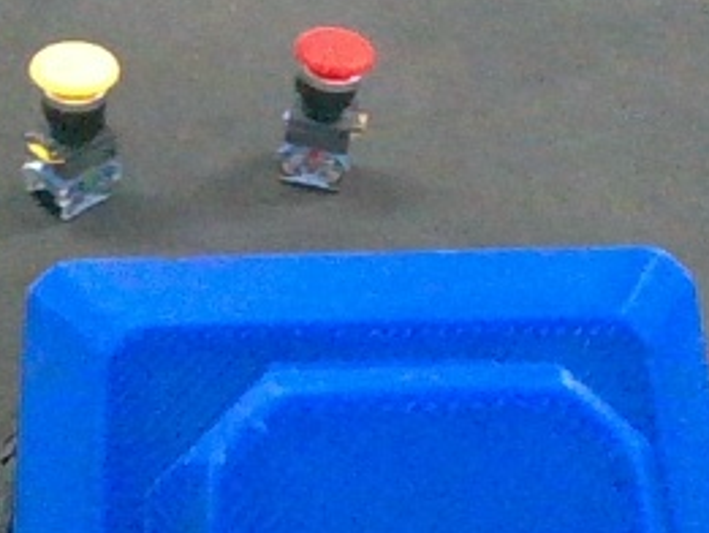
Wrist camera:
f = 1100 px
### how far is the spot at pixel <588, 439> from the spot at pixel <378, 414> in real life
A rough figure will do. Reply in plain English.
Roughly 13 millimetres.

### how far is the spot at pixel <145, 466> from the spot at pixel <199, 349> in real life
A rough figure will do. Reply in plain English.
Roughly 8 millimetres.

### how far is the spot at pixel <596, 474> from the spot at pixel <262, 431> in real life
A rough figure will do. Reply in plain English.
Roughly 21 millimetres.

### What's the camera's distance to the spot at pixel <112, 123>? A rough figure will do. Reply in plain English.
Looks like 586 millimetres.

